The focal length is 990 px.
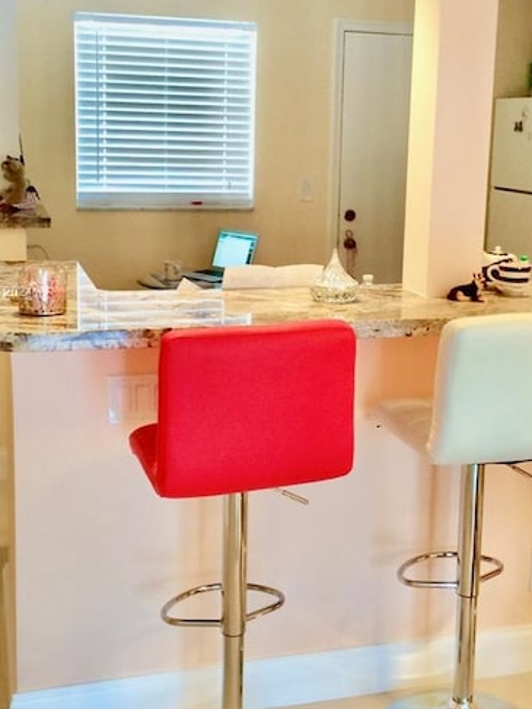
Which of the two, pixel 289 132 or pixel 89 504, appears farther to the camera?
pixel 289 132

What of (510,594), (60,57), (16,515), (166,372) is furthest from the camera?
(60,57)

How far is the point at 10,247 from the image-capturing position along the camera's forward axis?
4.23m

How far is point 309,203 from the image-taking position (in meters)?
5.41

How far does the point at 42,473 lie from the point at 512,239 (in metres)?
3.60

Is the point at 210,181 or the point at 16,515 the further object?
the point at 210,181

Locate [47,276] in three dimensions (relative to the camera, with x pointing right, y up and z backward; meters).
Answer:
(-0.50, 0.18, -2.28)

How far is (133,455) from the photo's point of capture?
2455 mm

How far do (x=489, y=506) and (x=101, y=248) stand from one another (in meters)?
2.93

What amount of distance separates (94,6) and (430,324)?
3.27 meters

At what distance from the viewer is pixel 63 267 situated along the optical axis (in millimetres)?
2765

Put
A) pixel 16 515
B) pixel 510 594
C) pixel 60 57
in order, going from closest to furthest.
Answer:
pixel 16 515
pixel 510 594
pixel 60 57

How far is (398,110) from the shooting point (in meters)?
5.40

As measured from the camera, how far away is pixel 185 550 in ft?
8.43

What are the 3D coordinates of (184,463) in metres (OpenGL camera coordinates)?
(-0.16, -0.21, -1.98)

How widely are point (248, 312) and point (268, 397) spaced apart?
0.44 m

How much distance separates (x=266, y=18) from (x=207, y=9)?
32 centimetres

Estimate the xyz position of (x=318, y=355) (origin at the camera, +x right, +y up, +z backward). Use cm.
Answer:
(11, 0, -200)

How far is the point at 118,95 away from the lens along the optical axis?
5015 millimetres

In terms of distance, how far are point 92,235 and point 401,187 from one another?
1.75 m

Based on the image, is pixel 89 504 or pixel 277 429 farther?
pixel 89 504

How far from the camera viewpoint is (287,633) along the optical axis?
106 inches

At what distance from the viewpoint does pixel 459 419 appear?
213 cm
